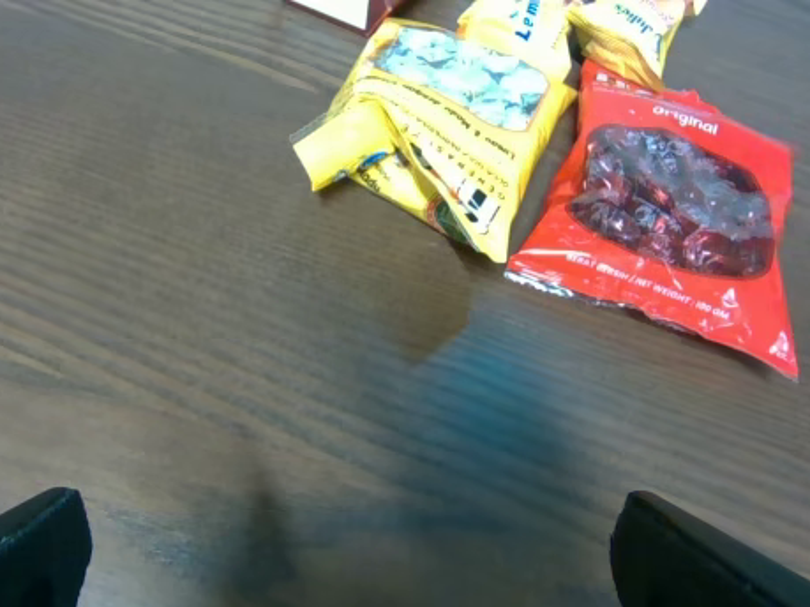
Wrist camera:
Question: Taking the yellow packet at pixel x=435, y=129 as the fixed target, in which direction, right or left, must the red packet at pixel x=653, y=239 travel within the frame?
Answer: left

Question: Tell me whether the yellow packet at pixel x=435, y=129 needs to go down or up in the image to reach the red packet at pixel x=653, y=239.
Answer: down

